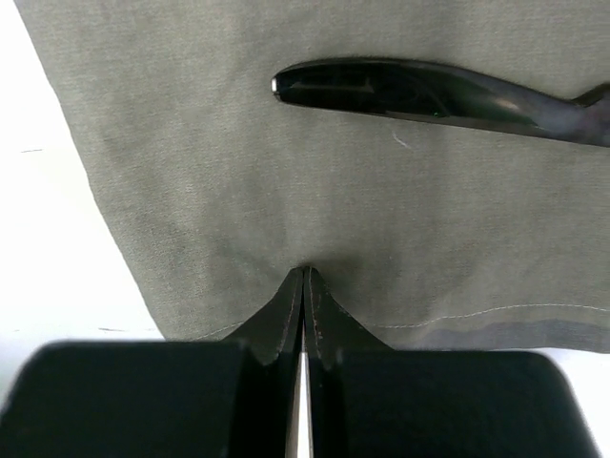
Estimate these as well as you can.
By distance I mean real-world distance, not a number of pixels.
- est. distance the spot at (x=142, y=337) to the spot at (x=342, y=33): 14.8 cm
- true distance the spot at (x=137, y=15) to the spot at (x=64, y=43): 2.5 cm
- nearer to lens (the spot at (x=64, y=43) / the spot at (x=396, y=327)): the spot at (x=64, y=43)
